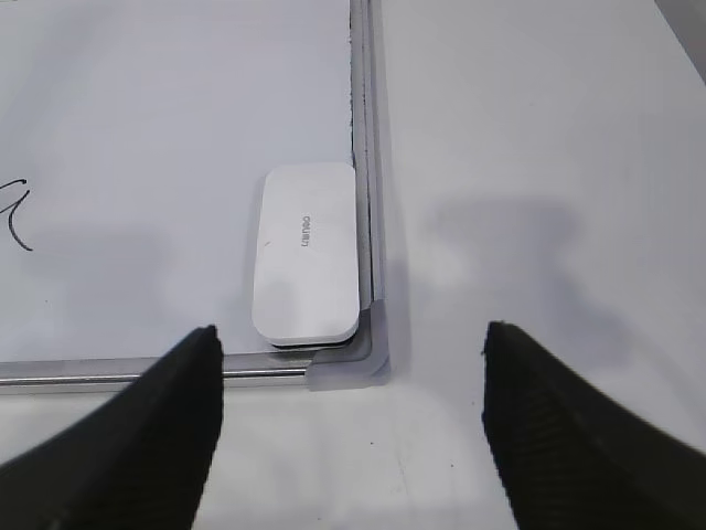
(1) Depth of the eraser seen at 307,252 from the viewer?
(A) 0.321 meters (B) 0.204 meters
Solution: (A) 0.321 meters
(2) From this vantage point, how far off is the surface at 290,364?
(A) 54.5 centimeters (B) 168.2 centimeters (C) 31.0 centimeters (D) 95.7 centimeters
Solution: (C) 31.0 centimeters
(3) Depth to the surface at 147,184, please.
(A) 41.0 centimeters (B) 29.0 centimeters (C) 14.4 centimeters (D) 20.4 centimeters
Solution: (A) 41.0 centimeters
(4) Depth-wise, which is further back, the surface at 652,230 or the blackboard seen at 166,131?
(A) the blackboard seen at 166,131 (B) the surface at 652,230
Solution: (A) the blackboard seen at 166,131
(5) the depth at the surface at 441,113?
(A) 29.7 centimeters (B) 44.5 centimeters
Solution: (B) 44.5 centimeters
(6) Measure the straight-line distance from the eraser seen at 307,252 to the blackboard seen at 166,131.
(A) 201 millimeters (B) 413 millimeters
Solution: (A) 201 millimeters
